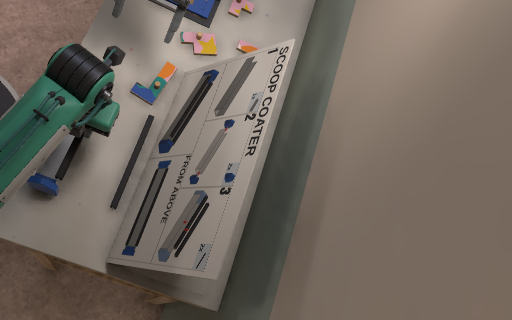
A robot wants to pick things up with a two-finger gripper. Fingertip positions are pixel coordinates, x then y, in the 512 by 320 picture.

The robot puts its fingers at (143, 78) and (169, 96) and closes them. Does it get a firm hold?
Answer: Yes

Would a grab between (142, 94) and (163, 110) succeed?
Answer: No

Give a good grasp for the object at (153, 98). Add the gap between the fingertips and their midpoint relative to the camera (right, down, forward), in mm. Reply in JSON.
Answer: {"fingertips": [[145, 76], [169, 94]], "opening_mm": 60, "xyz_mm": [-203, -154, 987]}

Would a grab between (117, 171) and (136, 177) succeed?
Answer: Yes

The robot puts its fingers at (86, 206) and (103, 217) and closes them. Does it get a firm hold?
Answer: No

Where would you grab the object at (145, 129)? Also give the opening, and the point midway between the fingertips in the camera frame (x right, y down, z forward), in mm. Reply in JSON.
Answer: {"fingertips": [[123, 157], [141, 164]], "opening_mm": 38, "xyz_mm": [-240, 2, 927]}

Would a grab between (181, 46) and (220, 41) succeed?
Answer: No

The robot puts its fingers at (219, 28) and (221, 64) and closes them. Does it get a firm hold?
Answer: No

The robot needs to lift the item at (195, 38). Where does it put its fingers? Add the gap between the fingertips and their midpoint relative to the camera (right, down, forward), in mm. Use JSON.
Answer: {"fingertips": [[197, 28], [200, 59]], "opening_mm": 74, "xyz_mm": [-124, -255, 1047]}

